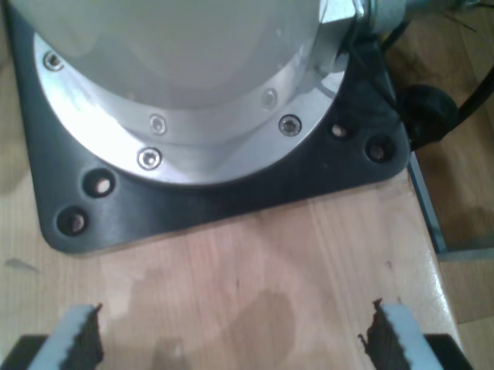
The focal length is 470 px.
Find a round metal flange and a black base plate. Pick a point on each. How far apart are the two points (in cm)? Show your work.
Round metal flange: at (227, 146), depth ≈ 17.8 cm
Black base plate: at (141, 208), depth ≈ 18.6 cm
Gap across the image ≈ 4.2 cm
Depth gap = 18.6 − 17.8 = 0.8 cm
Distance = √(gap across the image² + depth gap²) = √(4.2² + 0.8²) = 4.3 cm
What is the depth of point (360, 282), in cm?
18.7
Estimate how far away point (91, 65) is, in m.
0.121
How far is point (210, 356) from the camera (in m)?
0.181
